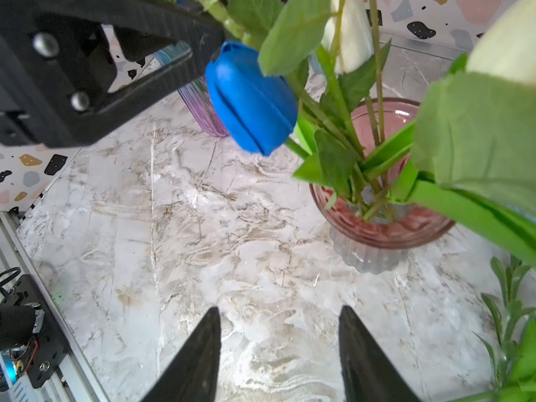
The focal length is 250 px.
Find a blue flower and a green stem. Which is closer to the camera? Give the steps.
Blue flower: pixel (254, 100), depth ≈ 9.5 cm
Green stem: pixel (378, 57), depth ≈ 14.2 cm
Compare the depths: 9.5 < 14.2
Closer: blue flower
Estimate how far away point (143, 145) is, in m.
0.546
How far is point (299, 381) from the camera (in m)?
0.313
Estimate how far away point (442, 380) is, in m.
0.277
